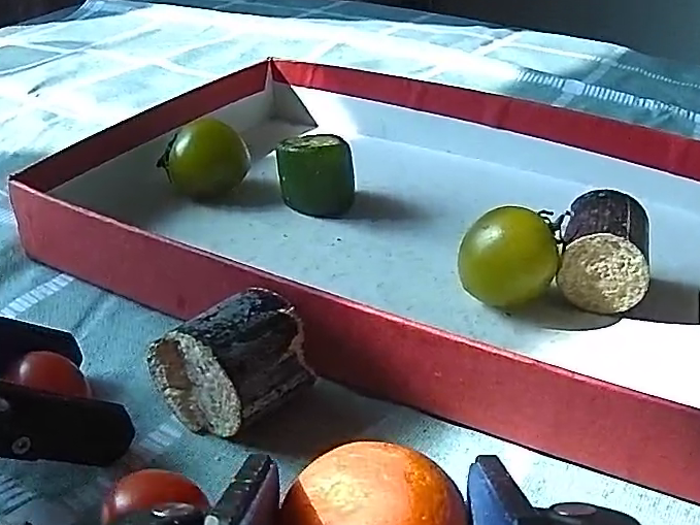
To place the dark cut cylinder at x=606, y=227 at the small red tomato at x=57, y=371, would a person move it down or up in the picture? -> down
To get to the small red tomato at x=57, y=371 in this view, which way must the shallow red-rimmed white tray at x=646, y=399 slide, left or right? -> left
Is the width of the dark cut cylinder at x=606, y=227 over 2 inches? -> nope
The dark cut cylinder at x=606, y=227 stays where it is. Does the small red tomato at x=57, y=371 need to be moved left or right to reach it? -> right
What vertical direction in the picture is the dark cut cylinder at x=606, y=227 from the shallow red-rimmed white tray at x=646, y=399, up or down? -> up
